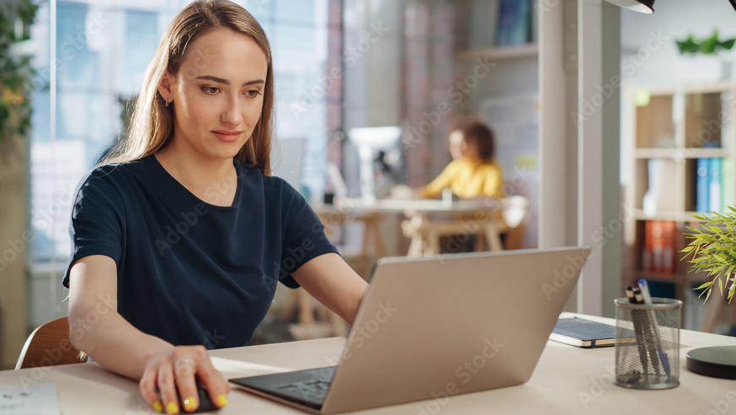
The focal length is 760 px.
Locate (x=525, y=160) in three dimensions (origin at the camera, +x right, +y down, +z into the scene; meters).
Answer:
(1.33, -0.40, 6.38)

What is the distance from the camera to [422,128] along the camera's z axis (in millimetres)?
6562

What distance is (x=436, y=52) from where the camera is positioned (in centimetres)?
666

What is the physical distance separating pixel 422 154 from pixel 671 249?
3903 mm

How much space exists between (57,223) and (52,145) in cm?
45

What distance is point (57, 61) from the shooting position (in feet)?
13.4

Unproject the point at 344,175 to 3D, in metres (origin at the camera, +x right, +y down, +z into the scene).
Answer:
(-0.20, -0.26, 6.25)

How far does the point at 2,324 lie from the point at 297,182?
1539mm

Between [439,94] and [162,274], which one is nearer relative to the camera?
[162,274]

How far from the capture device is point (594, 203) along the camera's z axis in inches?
91.1

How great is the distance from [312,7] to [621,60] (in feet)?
13.3

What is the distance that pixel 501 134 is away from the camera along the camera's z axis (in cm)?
652

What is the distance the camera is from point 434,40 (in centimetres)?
664

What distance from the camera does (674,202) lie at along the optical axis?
313 centimetres

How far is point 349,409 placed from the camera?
83cm

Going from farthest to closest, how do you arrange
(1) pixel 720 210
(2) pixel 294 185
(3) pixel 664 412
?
(2) pixel 294 185 → (1) pixel 720 210 → (3) pixel 664 412

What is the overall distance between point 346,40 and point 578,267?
18.1 feet

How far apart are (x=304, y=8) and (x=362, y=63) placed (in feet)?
2.27

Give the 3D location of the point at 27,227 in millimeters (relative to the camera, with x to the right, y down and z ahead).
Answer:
(-1685, 97, 3791)

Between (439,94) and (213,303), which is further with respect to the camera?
(439,94)

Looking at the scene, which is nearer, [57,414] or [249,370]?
[57,414]

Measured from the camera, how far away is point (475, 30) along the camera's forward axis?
266 inches

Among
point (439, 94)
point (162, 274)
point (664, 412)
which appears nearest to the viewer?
point (664, 412)
